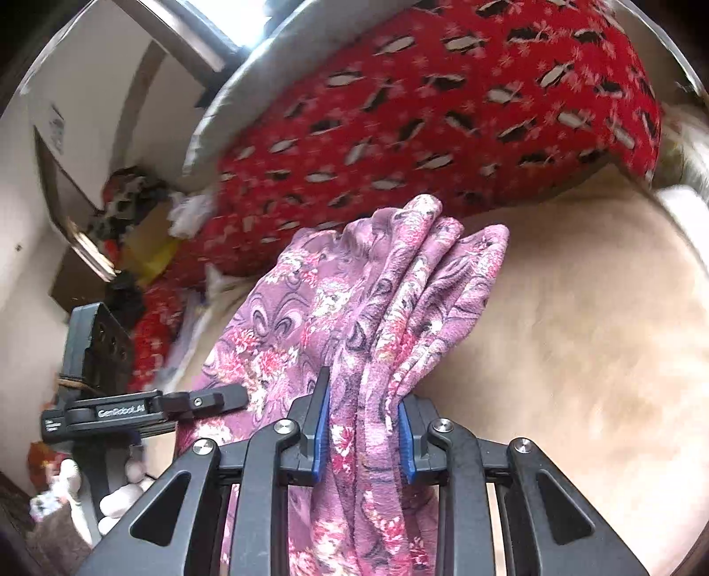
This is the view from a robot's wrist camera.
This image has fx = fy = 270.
Give me the range from the camera to the box at x=152, y=230. Use cm. Answer: Around 76.3 centimetres.
Give me the range from the camera to the garment at x=376, y=301. Use cm. Answer: Around 10.7 centimetres.
Give me the range from the camera to pixel x=177, y=344. Use cm. Answer: Around 72.6 centimetres.
Give me the range from the camera to pixel x=215, y=133. Use cm. Answer: Around 33.7 centimetres.
Give me the range from the camera to pixel x=508, y=279. Use cm. Answer: Around 22.6 centimetres.
Give me the range from the camera to pixel x=125, y=276. Use cm. Answer: Around 73.6 centimetres.
I want to know how far pixel x=463, y=193 is from the camera. Use cm. Answer: Around 34.2 centimetres.
Does the camera see pixel x=224, y=89 from a shorter distance than pixel x=173, y=133? Answer: Yes.
